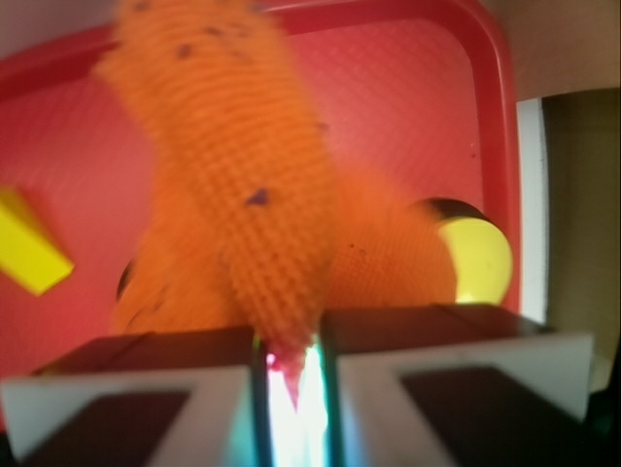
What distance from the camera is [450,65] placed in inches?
7.79

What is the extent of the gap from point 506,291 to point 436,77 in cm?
15.1

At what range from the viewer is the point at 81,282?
0.195 metres

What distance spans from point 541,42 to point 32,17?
0.910 ft

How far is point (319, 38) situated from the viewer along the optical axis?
18.4 cm

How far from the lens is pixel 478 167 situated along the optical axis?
215 millimetres

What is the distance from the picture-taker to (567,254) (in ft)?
0.757

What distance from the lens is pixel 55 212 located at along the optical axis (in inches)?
7.26

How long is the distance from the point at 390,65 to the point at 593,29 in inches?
4.18

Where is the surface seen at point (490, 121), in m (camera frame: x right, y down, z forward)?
(0.128, -0.077, 0.202)

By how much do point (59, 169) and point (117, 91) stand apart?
57 mm

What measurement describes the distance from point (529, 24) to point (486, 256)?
5.35 inches

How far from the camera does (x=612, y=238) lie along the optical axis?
20.1 cm

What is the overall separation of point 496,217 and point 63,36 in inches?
11.13

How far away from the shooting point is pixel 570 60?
15.0 centimetres

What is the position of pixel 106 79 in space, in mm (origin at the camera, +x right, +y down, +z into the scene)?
(-107, -90, 173)

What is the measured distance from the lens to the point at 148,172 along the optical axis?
0.615 ft

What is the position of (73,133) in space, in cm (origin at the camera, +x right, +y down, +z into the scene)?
(-12.8, -6.0, 17.7)
